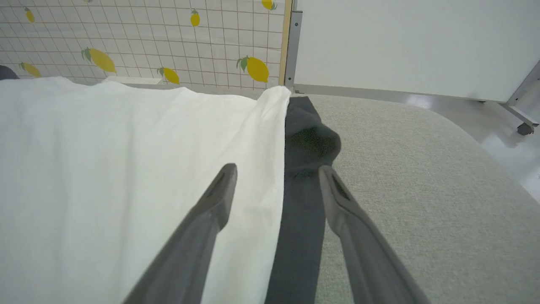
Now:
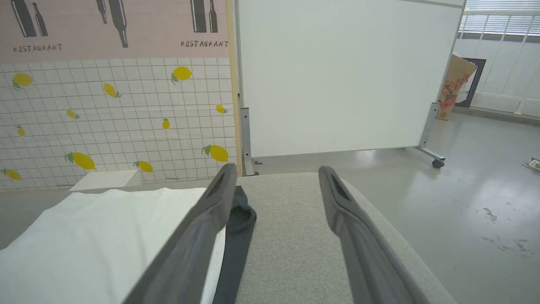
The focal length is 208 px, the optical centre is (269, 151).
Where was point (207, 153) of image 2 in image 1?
[243, 67]
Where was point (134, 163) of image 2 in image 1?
[158, 69]
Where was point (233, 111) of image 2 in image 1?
[284, 9]
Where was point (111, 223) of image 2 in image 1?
[97, 126]
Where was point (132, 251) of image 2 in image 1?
[119, 176]
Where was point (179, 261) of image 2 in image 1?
on the gripper
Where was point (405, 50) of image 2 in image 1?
out of view
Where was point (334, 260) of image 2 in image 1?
[493, 259]
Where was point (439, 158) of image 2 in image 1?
[531, 122]
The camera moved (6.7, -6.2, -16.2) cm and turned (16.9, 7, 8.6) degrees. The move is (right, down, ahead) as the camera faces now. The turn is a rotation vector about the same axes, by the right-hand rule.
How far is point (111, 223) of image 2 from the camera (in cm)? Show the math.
Same point in image 1: (97, 126)
Lens distortion: small
Without the rotation = (97, 126) rotated by (-16.9, -7, -8.6) degrees = (46, 221)
Parallax in x = 46 − 111 = -65 px
Pixels from centre = 46 − 269 = -223 px
Depth = (focal length × move right − pixels from centre × move ahead) ÷ parallax = (208 × 6.7 − (-223) × (-16.2)) ÷ (-65) = (1393.6 − 3612.6) ÷ (-65) = -2219 ÷ (-65) = 34.1 cm
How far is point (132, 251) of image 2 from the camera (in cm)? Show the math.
Same point in image 1: (119, 176)
Lens distortion: small
Without the rotation = (119, 176) rotated by (-16.9, -7, -8.6) degrees = (68, 280)
Parallax in x = 68 − 132 = -64 px
Pixels from centre = 68 − 269 = -201 px
Depth = (focal length × move right − pixels from centre × move ahead) ÷ parallax = (208 × 6.7 − (-201) × (-16.2)) ÷ (-64) = (1393.6 − 3256.2) ÷ (-64) = -1862.6 ÷ (-64) = 29.1 cm
